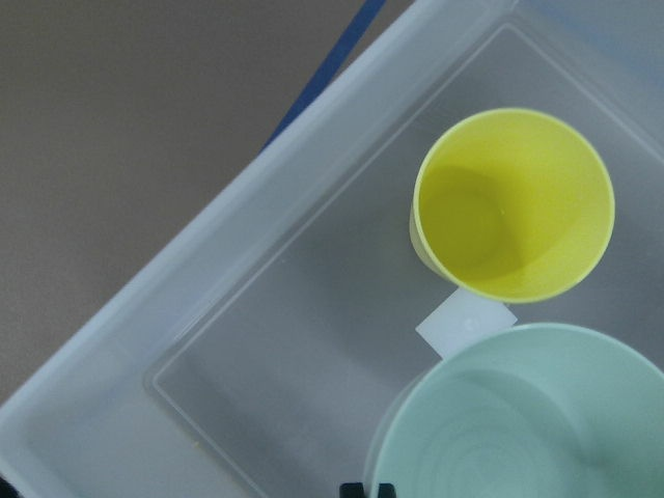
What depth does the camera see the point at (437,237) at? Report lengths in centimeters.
26.4 cm

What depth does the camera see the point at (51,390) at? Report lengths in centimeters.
17.3 cm

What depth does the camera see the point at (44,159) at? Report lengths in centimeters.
27.4 cm

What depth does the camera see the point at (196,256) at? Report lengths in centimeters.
18.8 cm

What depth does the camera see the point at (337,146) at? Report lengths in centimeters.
22.9 cm

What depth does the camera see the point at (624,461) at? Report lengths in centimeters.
20.0 cm

